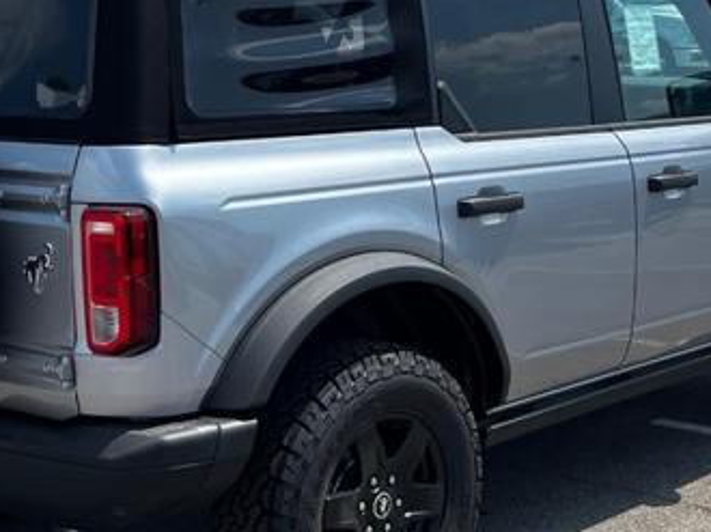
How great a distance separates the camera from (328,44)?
12.1ft

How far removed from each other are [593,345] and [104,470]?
183 centimetres

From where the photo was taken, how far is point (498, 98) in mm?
4135

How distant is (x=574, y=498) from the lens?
4.91 meters

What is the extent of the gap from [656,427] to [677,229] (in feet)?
4.63

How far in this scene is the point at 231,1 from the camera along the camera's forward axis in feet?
11.3

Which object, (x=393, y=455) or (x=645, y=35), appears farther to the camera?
(x=645, y=35)

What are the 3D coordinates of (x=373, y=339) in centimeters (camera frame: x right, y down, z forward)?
(5, 20, 379)

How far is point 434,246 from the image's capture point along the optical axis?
376 centimetres

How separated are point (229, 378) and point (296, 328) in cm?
20

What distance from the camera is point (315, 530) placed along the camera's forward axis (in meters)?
3.47

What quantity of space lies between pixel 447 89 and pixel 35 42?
1.16 m

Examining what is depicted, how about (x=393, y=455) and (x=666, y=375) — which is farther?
(x=666, y=375)

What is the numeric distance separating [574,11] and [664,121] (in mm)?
530

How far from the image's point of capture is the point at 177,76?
3290 millimetres

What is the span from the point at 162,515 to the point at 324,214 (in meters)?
0.83

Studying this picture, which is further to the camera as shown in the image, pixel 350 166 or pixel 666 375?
pixel 666 375

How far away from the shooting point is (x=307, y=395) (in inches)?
137

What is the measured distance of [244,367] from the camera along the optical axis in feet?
10.9

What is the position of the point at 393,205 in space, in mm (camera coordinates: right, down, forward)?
(98, -157, 3658)

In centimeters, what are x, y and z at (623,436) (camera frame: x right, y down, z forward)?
(109, 69, 567)

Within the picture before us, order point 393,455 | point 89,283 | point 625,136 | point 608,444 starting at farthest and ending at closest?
point 608,444 → point 625,136 → point 393,455 → point 89,283

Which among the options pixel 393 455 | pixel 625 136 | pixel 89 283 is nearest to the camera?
pixel 89 283
